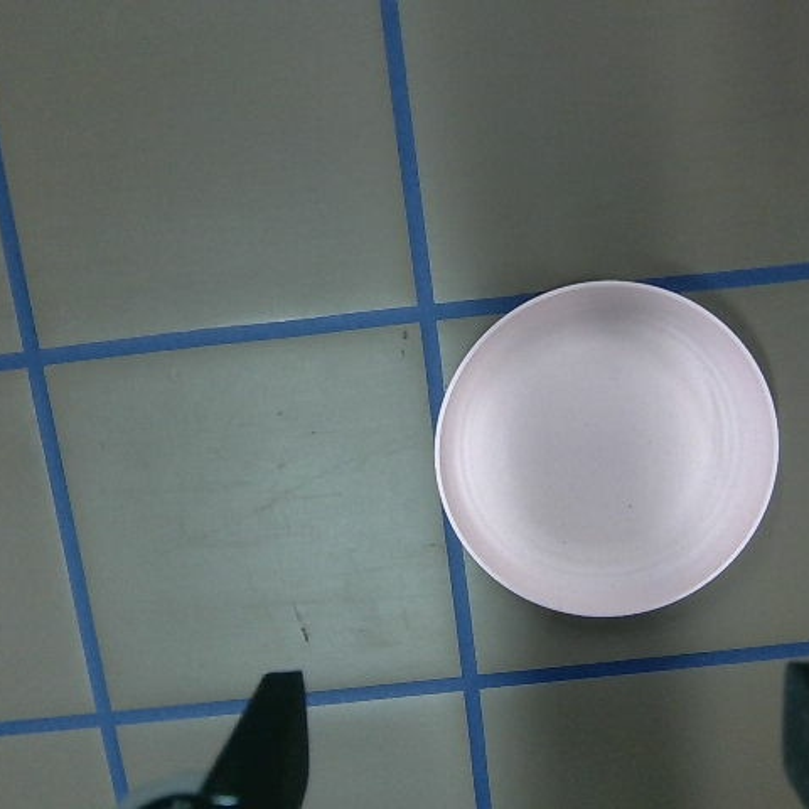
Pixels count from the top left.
**Distance, please: fingertips to the plate seen at (609, 447). Give it in inches.**
The fingertips are 12.8 in from the plate seen at (609, 447).

